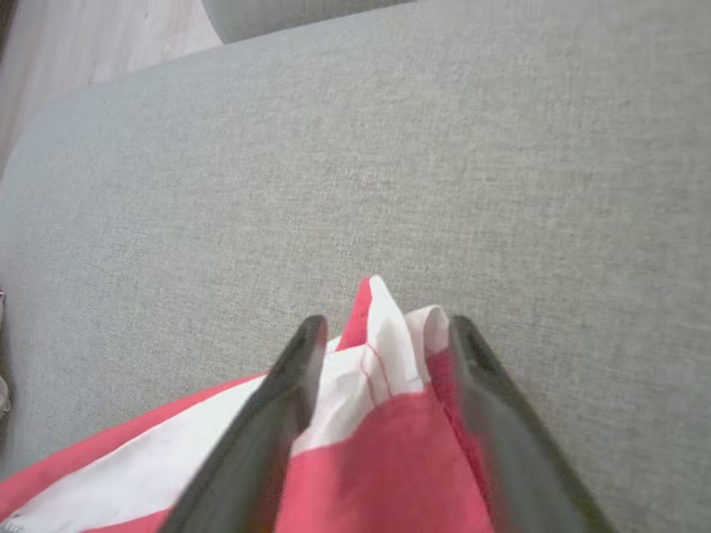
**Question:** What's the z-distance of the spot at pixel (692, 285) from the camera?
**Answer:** 10.6 cm.

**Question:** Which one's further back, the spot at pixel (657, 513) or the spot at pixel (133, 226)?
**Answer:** The spot at pixel (133, 226).

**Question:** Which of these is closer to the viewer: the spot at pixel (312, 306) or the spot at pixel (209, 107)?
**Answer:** The spot at pixel (312, 306).

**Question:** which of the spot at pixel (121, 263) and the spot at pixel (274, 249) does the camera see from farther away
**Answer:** The spot at pixel (121, 263).

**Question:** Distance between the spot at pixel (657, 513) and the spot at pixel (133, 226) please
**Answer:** 30.8 cm.

